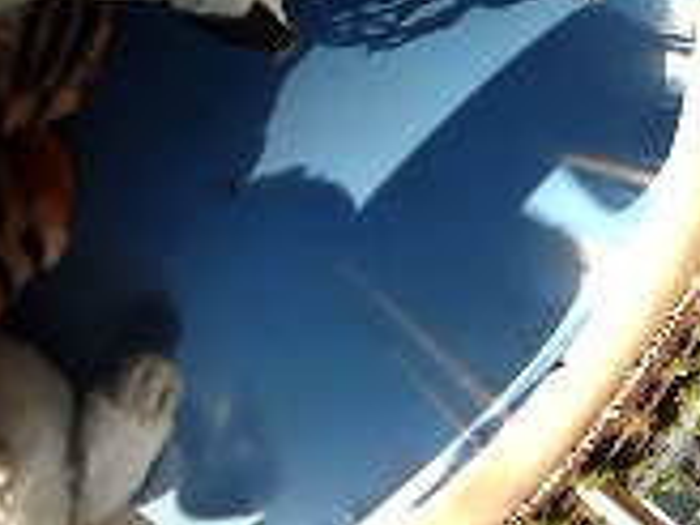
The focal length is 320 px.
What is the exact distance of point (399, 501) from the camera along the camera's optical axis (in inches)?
7.74

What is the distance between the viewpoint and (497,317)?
0.165m

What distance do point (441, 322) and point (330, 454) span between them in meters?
0.089

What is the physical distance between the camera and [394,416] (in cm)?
15.9

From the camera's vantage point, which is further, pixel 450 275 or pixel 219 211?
pixel 450 275

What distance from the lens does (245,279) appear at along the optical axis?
0.106 metres

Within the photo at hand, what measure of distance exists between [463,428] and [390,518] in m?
0.100

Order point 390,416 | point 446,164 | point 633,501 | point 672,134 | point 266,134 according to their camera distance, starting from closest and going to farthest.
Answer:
point 266,134 → point 446,164 → point 390,416 → point 672,134 → point 633,501

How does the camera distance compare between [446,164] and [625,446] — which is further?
[625,446]

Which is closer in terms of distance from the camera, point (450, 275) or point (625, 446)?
point (450, 275)

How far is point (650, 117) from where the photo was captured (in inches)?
6.45

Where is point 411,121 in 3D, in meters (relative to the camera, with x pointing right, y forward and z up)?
(0.019, 0.109, 0.050)

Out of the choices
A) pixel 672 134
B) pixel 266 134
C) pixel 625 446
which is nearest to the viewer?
pixel 266 134

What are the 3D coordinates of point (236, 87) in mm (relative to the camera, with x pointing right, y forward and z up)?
(-33, 86, 49)

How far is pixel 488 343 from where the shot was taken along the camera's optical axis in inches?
6.68

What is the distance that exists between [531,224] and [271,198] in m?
0.126

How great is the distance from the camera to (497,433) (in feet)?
0.725

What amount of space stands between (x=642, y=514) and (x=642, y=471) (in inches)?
58.02

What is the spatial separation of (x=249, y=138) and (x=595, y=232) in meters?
0.211

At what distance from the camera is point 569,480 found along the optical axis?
9.526 ft

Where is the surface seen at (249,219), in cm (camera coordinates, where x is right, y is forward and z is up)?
(-3.1, 10.1, 1.3)

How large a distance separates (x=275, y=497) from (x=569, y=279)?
0.742 feet

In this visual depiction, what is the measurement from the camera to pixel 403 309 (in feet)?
0.447
